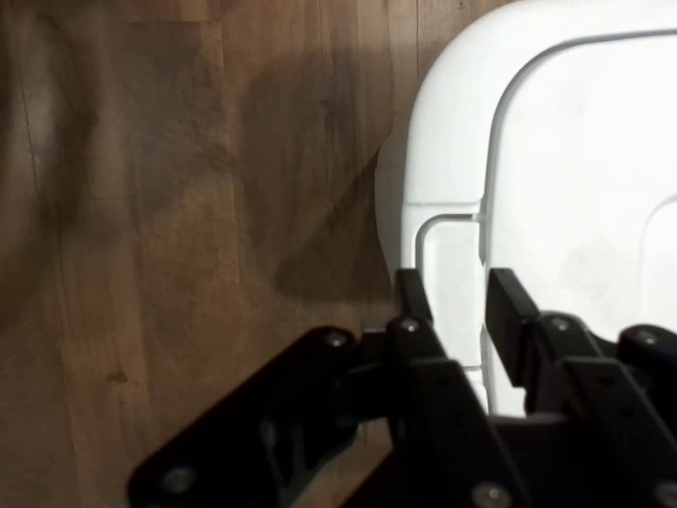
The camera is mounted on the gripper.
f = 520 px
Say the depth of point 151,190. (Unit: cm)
84.3 cm or so.
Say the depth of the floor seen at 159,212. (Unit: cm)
85.0 cm or so.
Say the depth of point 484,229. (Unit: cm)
27.3 cm or so.
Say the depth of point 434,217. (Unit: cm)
27.7 cm or so.
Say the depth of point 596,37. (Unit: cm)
25.7 cm or so.
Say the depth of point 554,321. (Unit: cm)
12.8 cm or so.
